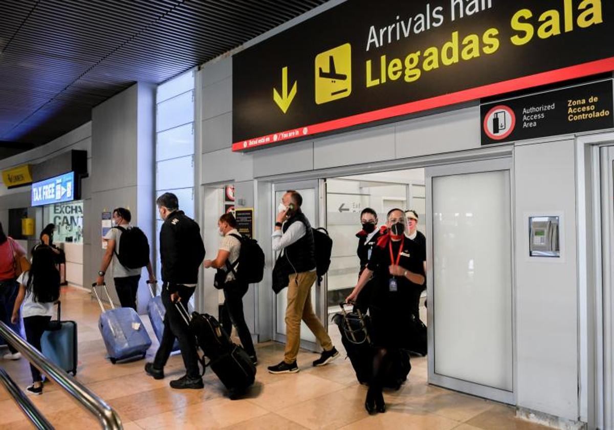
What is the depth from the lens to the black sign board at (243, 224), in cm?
598.8
